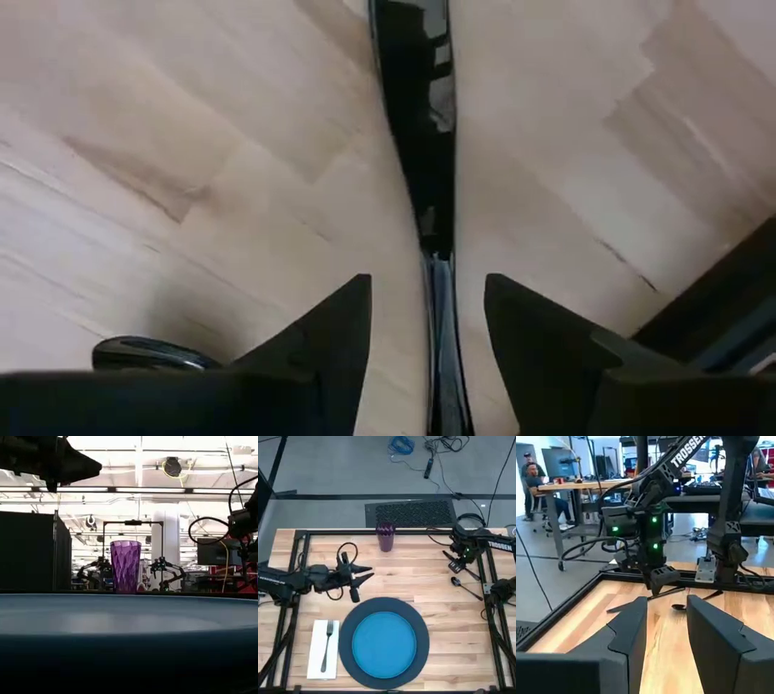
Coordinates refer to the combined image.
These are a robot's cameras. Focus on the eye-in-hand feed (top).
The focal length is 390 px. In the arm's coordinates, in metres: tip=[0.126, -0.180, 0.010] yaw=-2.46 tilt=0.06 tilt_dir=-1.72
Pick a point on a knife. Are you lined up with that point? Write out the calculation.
Knife: at (418, 121)
Going straight down, the gripper lands at: (419, 258)
Offset right in the image: about -0.002 m
Offset up in the image: about 0.043 m
Image right, in the arm's axes = (cos(yaw), sin(yaw)) = (cos(-2.46), sin(-2.46)) = (-0.777, -0.630)
Image up, in the arm's axes = (-sin(yaw), cos(yaw)) = (0.630, -0.777)
Move = offset right * image right + offset up * image up = -0.002 * (-0.777, -0.630) + 0.043 * (0.630, -0.777) = (0.029, -0.032) m
Target = tip + move = (0.126, -0.180) + (0.029, -0.032) = (0.155, -0.212) m
Distance to move = sqrt(0.029^2 + (-0.032)^2) = 0.043 m
Lined up (within 0.02 m)? 0.043 >= 0.02, so no
